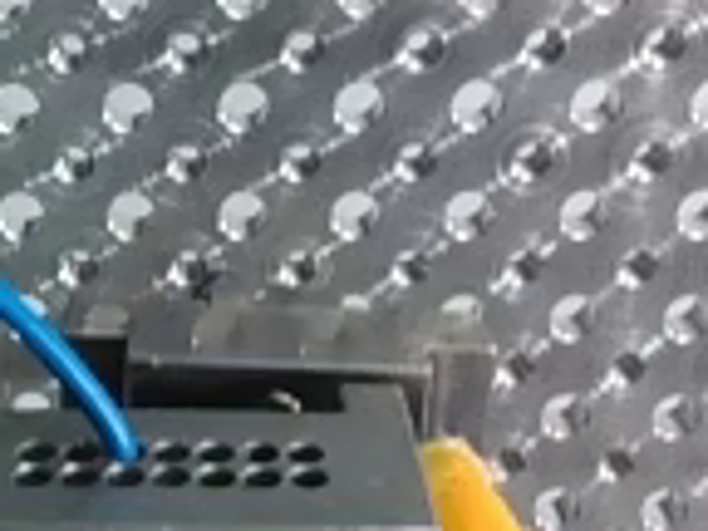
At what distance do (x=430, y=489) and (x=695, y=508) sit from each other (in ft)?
0.54

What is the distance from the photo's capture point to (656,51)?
10.20 inches

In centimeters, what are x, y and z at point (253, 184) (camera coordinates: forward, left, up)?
(26.1, 1.8, 1.4)

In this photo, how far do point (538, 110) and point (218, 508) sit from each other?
15.0 centimetres

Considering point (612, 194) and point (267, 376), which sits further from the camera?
point (612, 194)

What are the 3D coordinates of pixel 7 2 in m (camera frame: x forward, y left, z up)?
(0.245, 0.058, 0.045)

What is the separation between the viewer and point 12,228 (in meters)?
0.26

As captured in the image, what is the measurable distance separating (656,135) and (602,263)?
2.5 centimetres

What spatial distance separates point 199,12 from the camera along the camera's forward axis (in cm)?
24.9

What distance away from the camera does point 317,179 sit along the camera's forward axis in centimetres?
26.2

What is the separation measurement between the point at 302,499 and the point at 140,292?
14.6 centimetres

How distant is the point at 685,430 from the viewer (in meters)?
0.29

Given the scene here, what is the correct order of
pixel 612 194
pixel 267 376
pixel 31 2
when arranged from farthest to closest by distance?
pixel 612 194 → pixel 31 2 → pixel 267 376

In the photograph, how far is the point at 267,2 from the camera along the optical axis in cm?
24.9

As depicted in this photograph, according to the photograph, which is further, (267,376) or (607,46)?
(607,46)

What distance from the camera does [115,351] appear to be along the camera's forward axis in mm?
154

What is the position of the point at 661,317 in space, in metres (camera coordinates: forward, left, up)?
(0.278, -0.055, -0.009)

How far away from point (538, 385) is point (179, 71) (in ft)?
0.29

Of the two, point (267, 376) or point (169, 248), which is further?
point (169, 248)

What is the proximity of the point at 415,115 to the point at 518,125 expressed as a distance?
0.059 feet

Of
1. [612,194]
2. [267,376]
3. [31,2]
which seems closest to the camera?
[267,376]

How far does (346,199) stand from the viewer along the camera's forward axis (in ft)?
0.87

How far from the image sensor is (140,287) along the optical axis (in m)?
0.27
